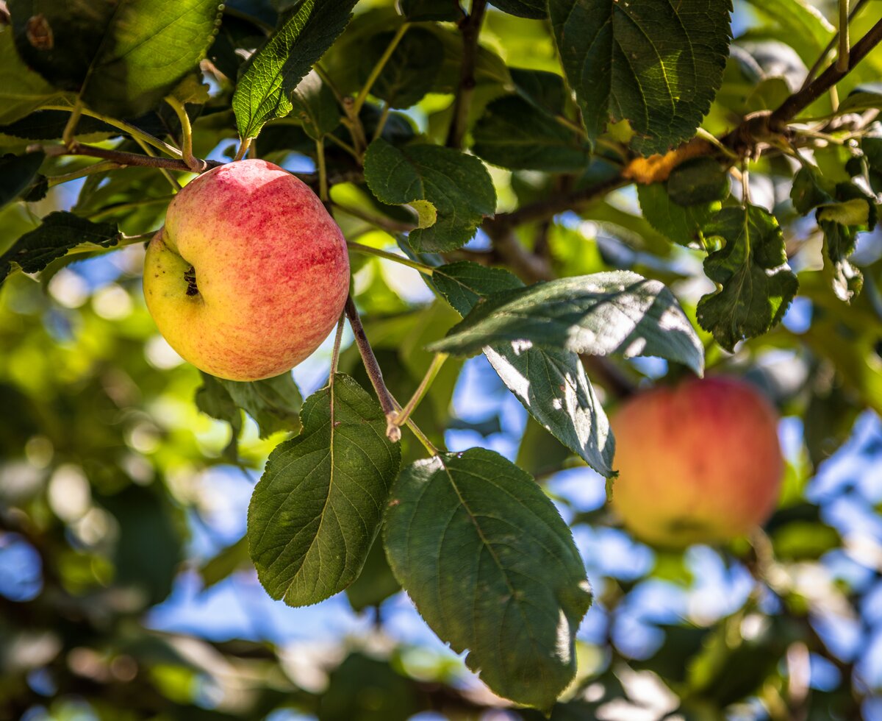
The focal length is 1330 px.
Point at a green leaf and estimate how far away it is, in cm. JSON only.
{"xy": [582, 318], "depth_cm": 37.5}
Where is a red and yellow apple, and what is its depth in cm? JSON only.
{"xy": [246, 271], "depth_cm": 42.7}
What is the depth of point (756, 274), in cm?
46.4
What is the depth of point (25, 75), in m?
0.397
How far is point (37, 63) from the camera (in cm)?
39.5
